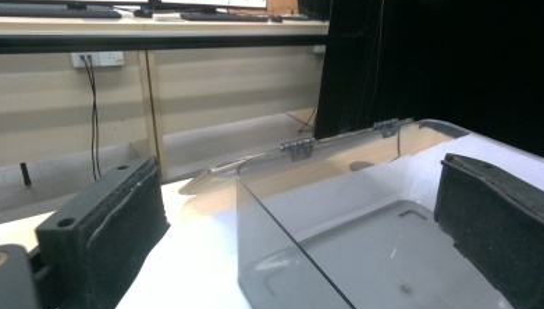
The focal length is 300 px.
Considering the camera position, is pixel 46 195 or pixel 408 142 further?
pixel 46 195

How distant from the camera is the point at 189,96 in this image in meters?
1.40

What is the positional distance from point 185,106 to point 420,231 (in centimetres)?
128.0

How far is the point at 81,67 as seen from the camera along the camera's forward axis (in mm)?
1081

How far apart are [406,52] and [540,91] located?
1.688ft

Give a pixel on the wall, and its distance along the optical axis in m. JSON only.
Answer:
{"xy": [223, 88], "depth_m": 1.474}

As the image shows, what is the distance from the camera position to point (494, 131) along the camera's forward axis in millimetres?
1144

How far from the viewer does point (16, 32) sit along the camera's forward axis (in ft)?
2.44

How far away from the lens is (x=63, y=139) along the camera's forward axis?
1160 mm

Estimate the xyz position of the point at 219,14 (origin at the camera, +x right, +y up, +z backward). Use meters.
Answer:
(-0.272, 0.720, -1.535)

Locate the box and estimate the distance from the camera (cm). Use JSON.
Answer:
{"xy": [379, 249], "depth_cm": 27.5}

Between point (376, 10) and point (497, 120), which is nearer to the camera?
point (497, 120)

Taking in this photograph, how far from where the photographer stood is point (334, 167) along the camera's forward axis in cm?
26.4

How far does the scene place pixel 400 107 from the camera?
1474mm

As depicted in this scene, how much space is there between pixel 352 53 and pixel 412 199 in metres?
1.13

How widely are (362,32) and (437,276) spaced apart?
4.089 ft

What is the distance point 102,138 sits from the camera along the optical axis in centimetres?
124.0

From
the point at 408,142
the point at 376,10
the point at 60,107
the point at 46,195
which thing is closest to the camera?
the point at 408,142

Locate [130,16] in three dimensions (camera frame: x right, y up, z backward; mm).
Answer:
(-615, 600, -1283)
